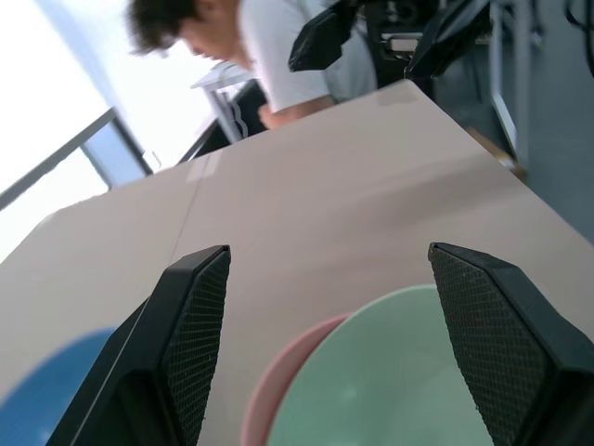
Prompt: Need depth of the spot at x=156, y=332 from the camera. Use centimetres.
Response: 6.2 cm

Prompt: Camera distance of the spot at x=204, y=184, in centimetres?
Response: 58.7 cm

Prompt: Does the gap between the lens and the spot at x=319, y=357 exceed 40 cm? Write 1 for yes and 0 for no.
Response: 0

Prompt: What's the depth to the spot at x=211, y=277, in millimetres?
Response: 84 mm

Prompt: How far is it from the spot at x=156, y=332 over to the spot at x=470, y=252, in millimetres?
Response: 73 mm

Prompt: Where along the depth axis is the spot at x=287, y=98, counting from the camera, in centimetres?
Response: 82.8 cm

